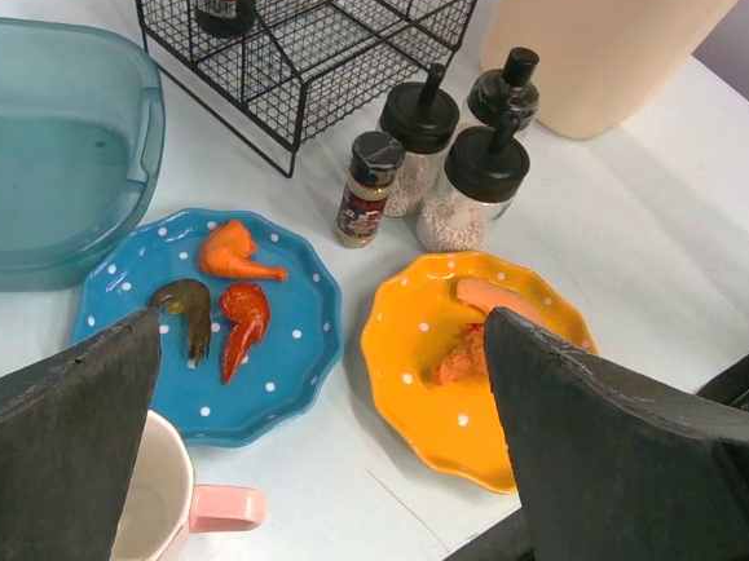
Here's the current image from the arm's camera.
Operator: With the orange plate at column 443, row 418 as the goal, is the required motion of the pink handle to the left or to the right in the image?
Robot: right
Operator: Are the parallel jaws to the left of the bottle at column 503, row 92?
Robot: yep
Operator: Relative to the pink handle at column 225, row 508, where is the blue plate at column 221, row 415 along the camera's left/right, up/down and forward/back axes?
Robot: left: 23 millimeters, up: 13 millimeters and forward: 114 millimeters
Operator: If the robot picked up the orange plate at column 443, row 418 and set it down at the pink handle, would the object move farther from the camera or closer to the camera?
Robot: closer
Operator: does moving the pink handle to the bottle mean bringing it closer to the camera or farther from the camera?
Robot: farther
